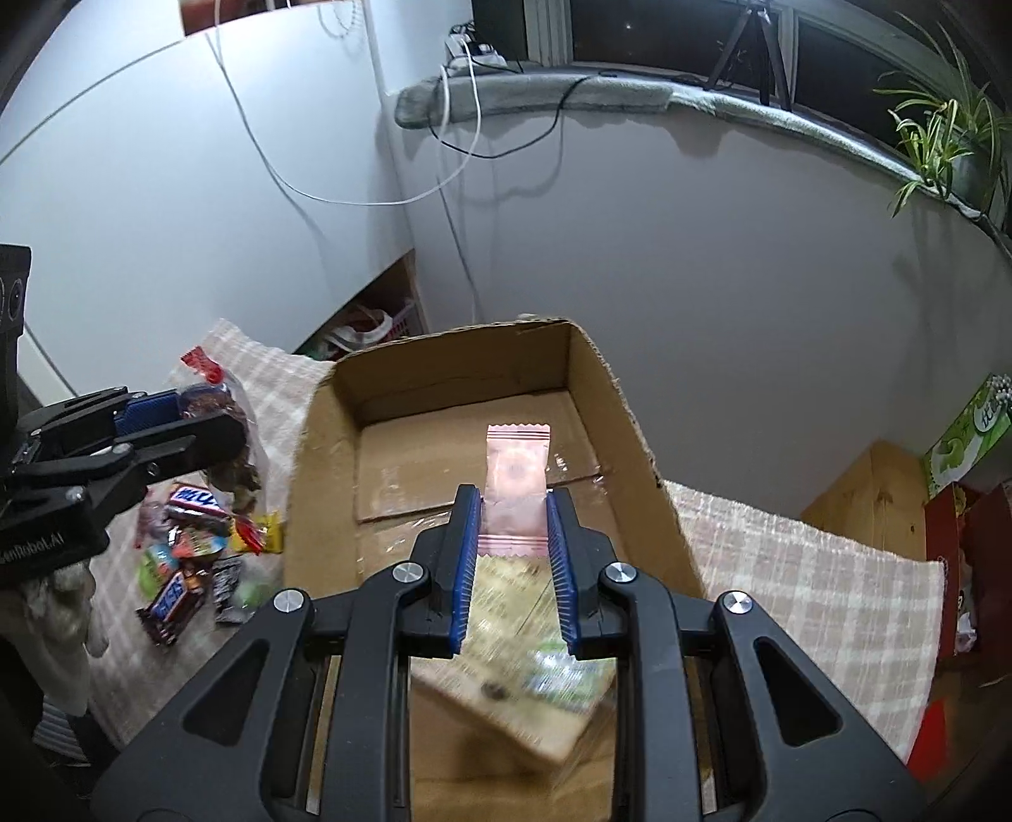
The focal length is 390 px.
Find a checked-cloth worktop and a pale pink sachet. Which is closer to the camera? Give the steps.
Checked-cloth worktop: at (809, 569), depth ~ 17.1 cm
Pale pink sachet: at (515, 480), depth ~ 12.4 cm
Comparison: 12.4 < 17.1
Closer: pale pink sachet
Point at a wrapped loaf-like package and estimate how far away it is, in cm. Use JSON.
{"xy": [525, 670], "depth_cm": 13.4}
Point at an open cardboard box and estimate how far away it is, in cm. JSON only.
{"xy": [594, 373], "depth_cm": 22.3}
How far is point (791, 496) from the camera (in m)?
0.677
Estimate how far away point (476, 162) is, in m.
0.527
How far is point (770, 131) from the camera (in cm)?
29.7
